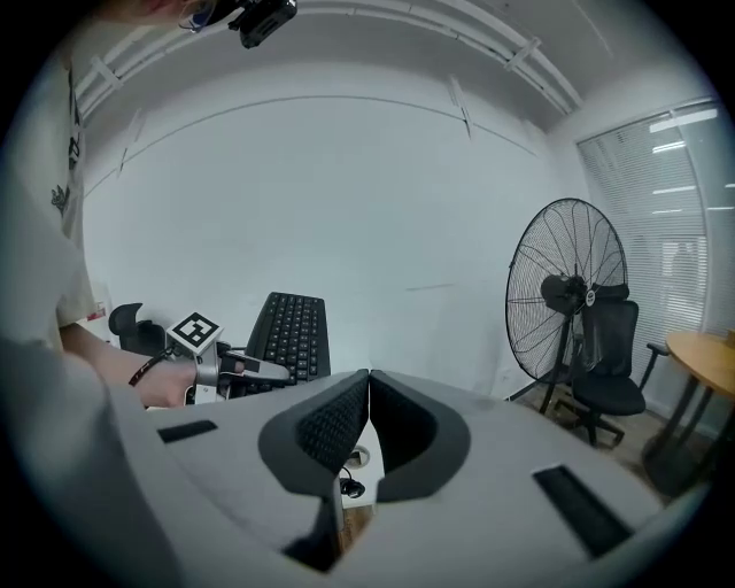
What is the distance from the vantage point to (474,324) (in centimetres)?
93.1

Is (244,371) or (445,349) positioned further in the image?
(445,349)

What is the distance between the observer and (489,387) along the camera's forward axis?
1.020m

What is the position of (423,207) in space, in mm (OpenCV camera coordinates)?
(269, -416, 807)

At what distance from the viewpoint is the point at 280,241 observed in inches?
27.46

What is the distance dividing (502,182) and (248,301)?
65.28 inches

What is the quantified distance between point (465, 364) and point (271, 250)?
48.42 inches

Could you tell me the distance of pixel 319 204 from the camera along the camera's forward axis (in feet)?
2.341

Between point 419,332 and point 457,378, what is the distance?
0.446m

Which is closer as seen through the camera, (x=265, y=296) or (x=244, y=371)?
(x=244, y=371)

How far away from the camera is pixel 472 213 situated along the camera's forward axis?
866mm

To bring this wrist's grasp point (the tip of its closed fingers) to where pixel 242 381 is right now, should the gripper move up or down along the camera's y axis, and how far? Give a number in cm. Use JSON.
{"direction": "down", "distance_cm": 8.3}

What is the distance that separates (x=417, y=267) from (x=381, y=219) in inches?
11.16

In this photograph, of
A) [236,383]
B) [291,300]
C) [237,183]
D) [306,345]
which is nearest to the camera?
[236,383]

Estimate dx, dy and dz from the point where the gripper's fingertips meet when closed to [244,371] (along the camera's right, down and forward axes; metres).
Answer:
(-0.173, 0.064, 0.097)

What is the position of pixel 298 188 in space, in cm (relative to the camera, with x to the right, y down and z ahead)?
(-32.3, -45.5, 68.6)

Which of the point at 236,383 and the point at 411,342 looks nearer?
the point at 236,383

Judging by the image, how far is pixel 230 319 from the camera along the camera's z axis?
679 mm

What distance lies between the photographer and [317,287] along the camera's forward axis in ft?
2.456

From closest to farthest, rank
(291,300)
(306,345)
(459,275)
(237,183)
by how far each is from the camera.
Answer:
(306,345) < (291,300) < (237,183) < (459,275)

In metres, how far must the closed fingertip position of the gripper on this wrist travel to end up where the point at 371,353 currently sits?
0.761

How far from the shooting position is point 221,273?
65.3 centimetres

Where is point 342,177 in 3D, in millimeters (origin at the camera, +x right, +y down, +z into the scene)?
(-125, -521, 718)

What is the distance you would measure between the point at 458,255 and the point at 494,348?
68.8 cm

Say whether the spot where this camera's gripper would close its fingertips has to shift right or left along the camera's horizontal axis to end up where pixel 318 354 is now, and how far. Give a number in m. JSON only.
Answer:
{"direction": "left", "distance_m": 0.089}

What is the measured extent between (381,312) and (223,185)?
991mm

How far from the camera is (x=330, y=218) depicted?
730 mm
